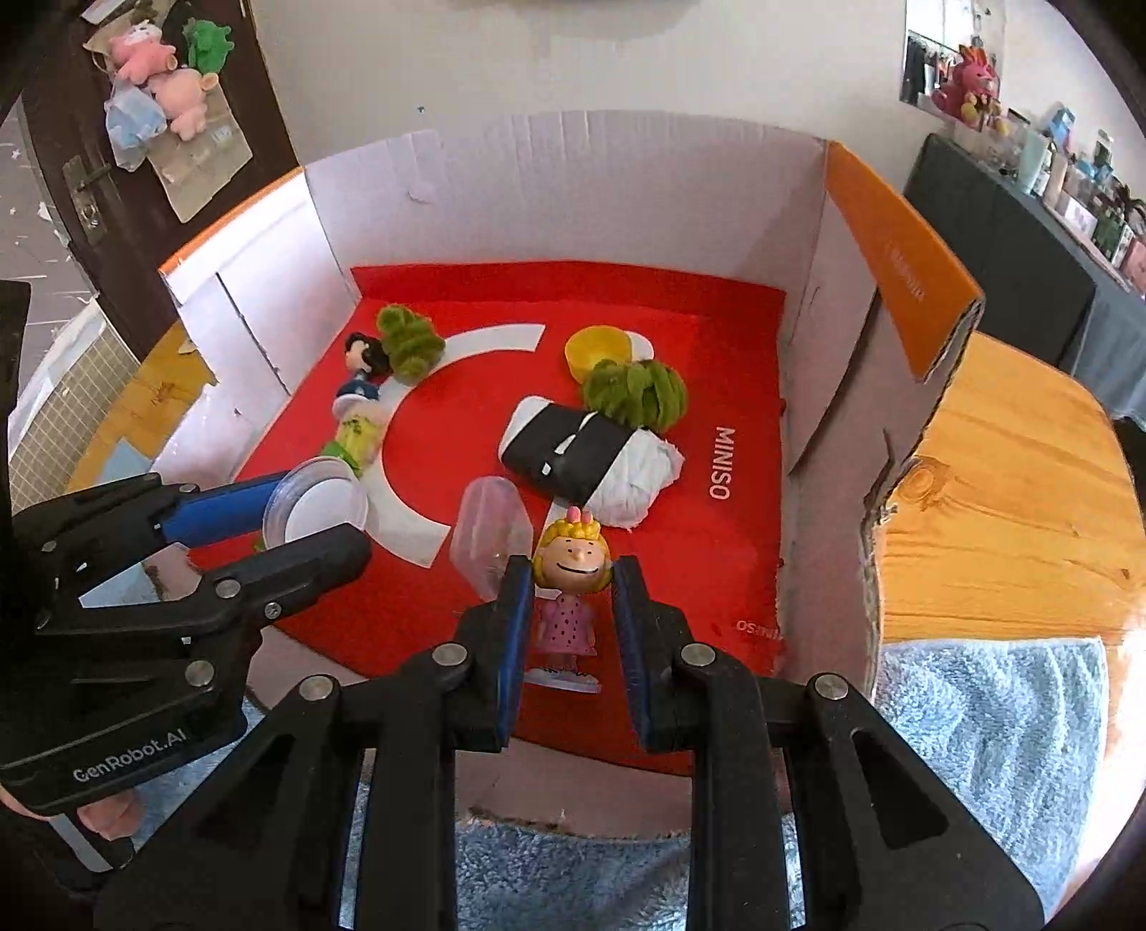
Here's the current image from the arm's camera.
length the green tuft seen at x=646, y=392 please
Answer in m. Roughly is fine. close to 0.04 metres
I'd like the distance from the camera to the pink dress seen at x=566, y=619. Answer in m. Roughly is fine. Around 0.11 metres.
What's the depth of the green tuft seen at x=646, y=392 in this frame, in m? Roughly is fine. Somewhere near 0.16 metres.
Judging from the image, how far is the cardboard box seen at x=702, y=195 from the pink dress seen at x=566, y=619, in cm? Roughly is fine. That's roughly 17 centimetres.
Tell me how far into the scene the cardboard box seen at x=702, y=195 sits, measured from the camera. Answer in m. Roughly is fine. I'd say 0.16 metres.
